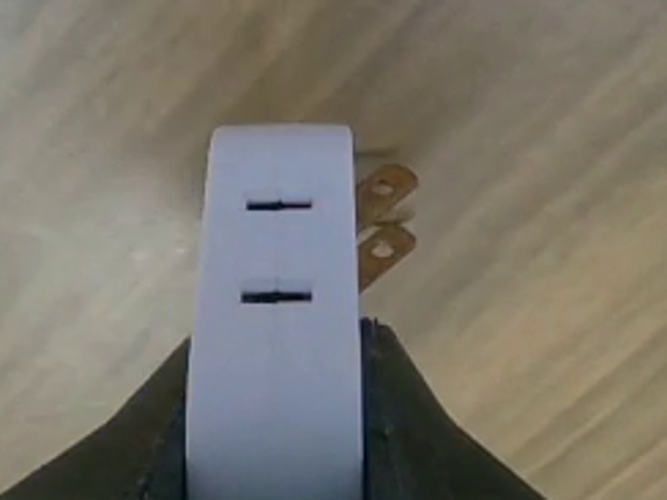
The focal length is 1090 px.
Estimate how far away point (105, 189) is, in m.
0.162
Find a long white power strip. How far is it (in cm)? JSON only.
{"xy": [274, 383], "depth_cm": 11.3}
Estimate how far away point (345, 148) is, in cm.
13.7
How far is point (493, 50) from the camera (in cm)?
15.7
